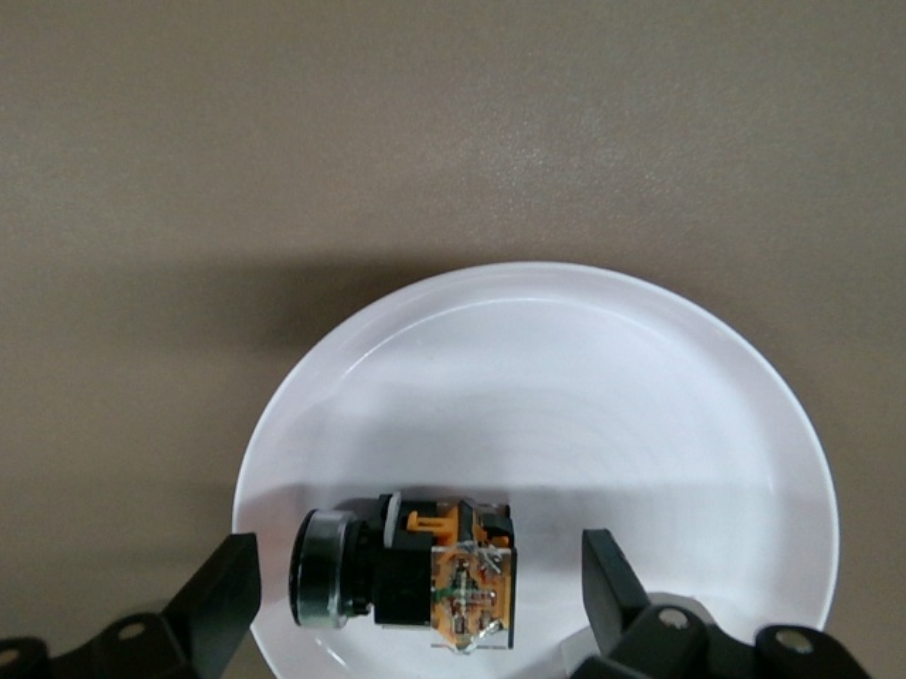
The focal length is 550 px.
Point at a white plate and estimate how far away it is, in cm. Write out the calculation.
Location: (574, 395)
Edge pixels: (234, 523), (807, 419)
Size in the image = sqrt((807 - 234)**2 + (523 - 419)**2) = 582 px
True size ~ 17.8 cm
Distance from the camera = focal length * true size / size in the image = 550 * 17.8 / 582 = 16.8 cm
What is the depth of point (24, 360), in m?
0.18
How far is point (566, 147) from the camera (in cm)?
16.4
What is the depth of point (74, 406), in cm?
18.7
